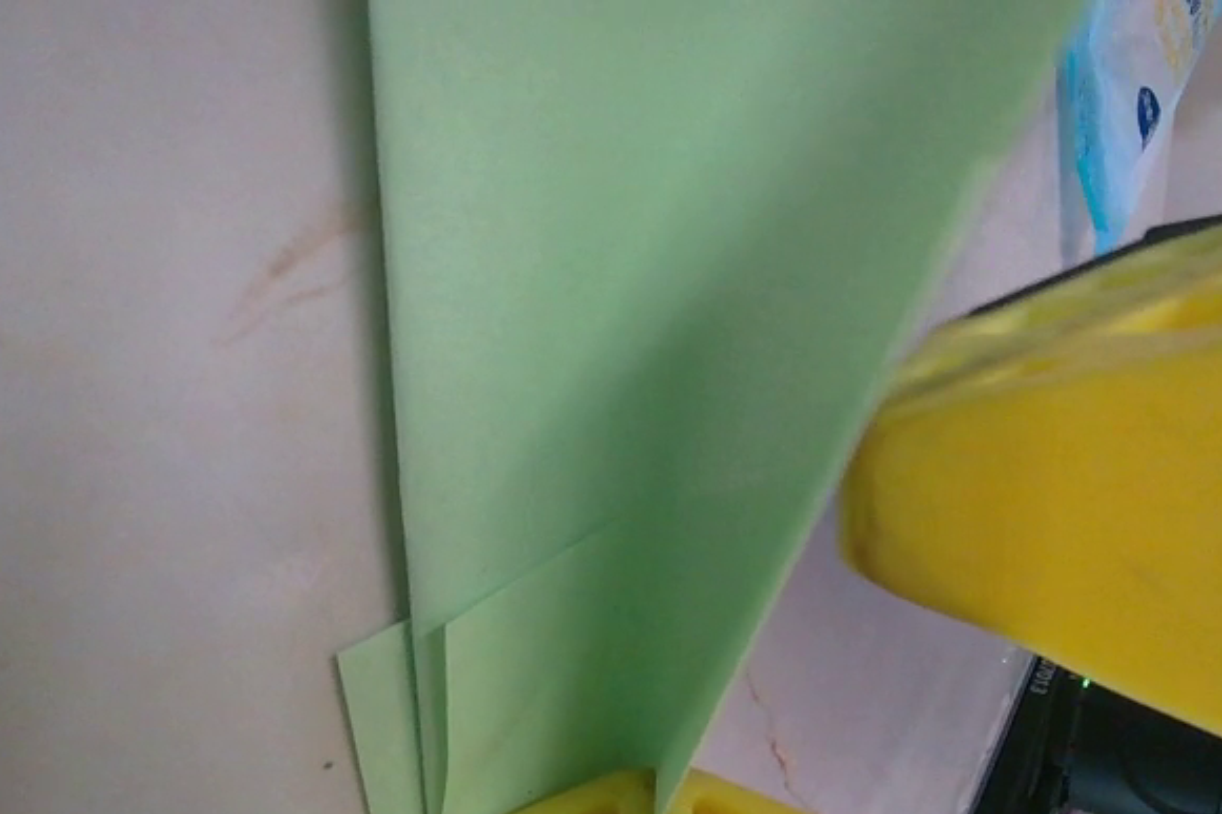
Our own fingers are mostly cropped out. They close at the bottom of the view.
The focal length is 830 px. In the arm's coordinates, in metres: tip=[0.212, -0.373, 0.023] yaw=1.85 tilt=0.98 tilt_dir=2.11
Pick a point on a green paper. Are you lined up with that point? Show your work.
Green paper: at (671, 215)
Where the gripper would land if lowered vertically: (610, 793)
Offset right in the picture ~ 0.000 m
Offset up in the picture ~ 0.065 m
Picture right, in the arm's axes = (cos(yaw), sin(yaw)) = (cos(1.85), sin(1.85)) = (-0.276, 0.961)
Picture up, in the arm's axes = (-sin(yaw), cos(yaw)) = (-0.961, -0.276)
Move = offset right * picture right + offset up * picture up = 0.000 * (-0.276, 0.961) + 0.065 * (-0.961, -0.276) = (-0.062, -0.018) m
New position = tip + move = (0.212, -0.373) + (-0.062, -0.018) = (0.150, -0.391) m
Length of the move = sqrt((-0.062)**2 + (-0.018)**2) = 0.065 m
Lined up (within 0.02 m)? 0.065 >= 0.02, so no
